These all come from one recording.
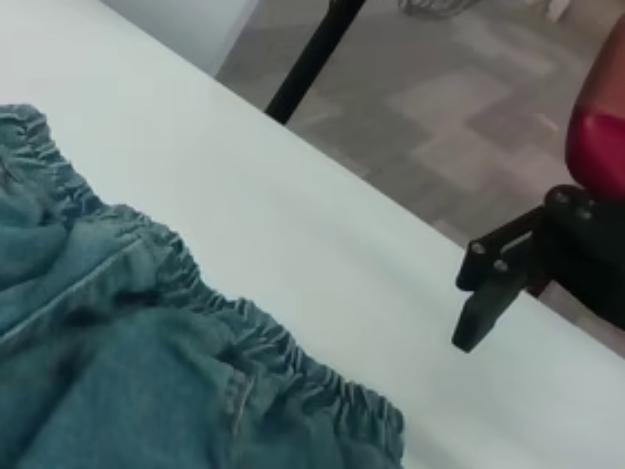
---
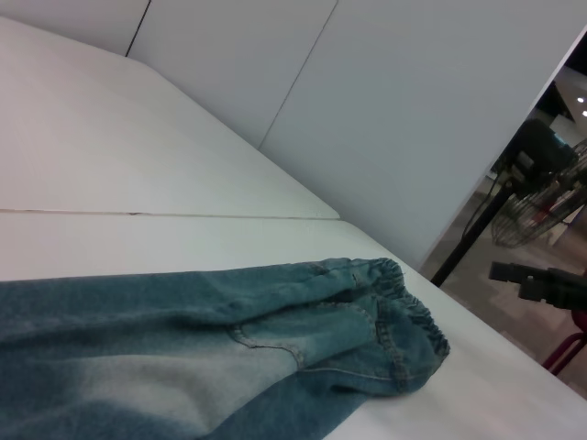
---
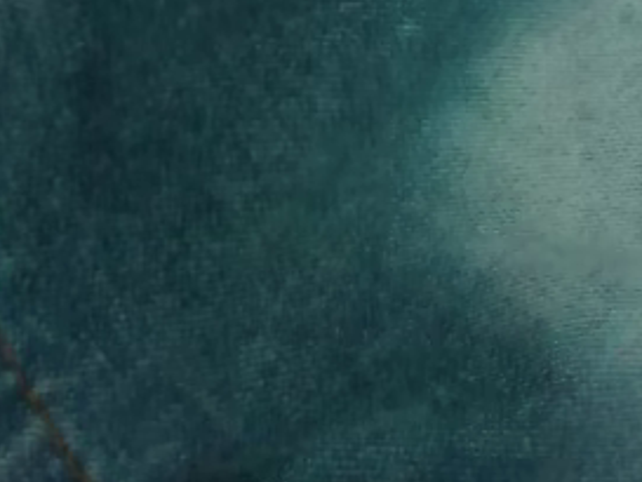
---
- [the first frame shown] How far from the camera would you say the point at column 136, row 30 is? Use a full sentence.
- Measured from the camera, the point at column 136, row 30 is 92.8 centimetres away.
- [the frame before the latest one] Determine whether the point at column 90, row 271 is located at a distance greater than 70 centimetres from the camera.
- No
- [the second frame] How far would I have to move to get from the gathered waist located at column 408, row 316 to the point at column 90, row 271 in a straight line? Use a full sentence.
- As the crow flies, the gathered waist located at column 408, row 316 to the point at column 90, row 271 is 28.6 centimetres.
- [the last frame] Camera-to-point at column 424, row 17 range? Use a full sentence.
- The point at column 424, row 17 has a depth from the camera of 22.7 centimetres.
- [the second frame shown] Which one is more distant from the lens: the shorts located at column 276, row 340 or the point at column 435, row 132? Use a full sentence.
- For the shorts located at column 276, row 340 versus the point at column 435, row 132, the deeper object is the point at column 435, row 132.
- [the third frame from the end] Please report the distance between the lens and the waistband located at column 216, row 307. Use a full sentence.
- The distance between the lens and the waistband located at column 216, row 307 is 54.9 centimetres.
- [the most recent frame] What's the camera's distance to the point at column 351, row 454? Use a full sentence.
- The point at column 351, row 454 lies at roughly 20.2 centimetres from the camera.
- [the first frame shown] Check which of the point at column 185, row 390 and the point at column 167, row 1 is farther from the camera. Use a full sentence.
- Between the point at column 185, row 390 and the point at column 167, row 1, the object deeper in the scene is the point at column 167, row 1.
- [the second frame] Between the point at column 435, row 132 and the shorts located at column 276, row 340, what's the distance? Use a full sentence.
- From the point at column 435, row 132 to the shorts located at column 276, row 340 it is 60.7 centimetres.
